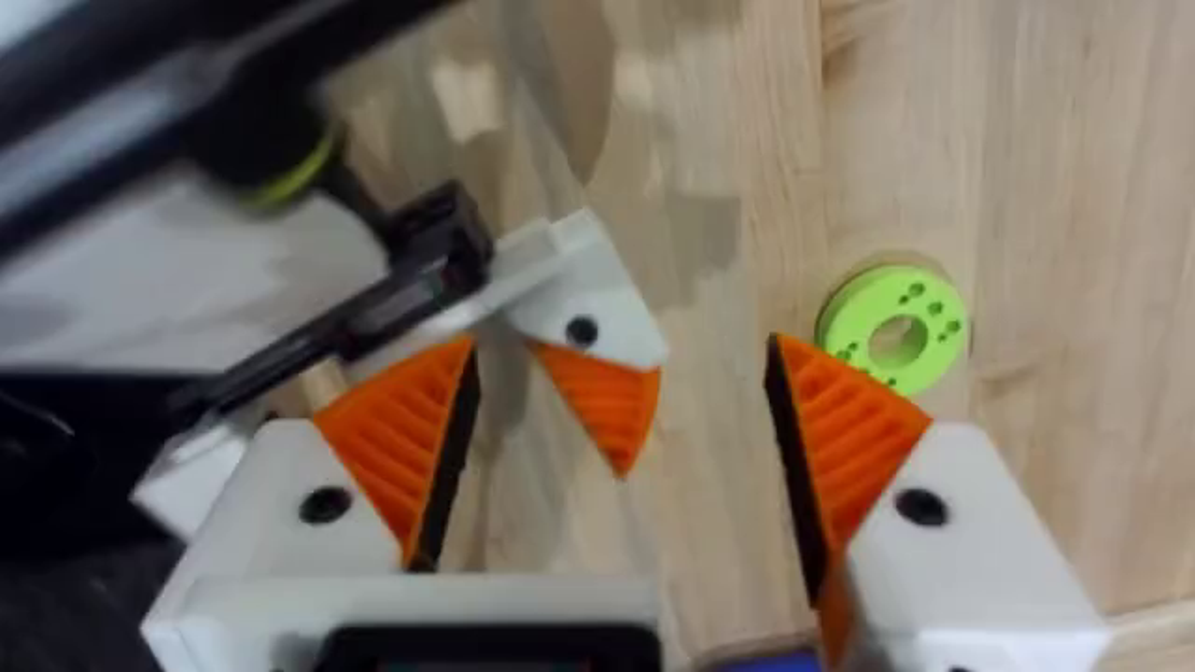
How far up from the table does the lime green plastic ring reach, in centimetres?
2.1 cm

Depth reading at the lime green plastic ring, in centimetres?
42.7 cm

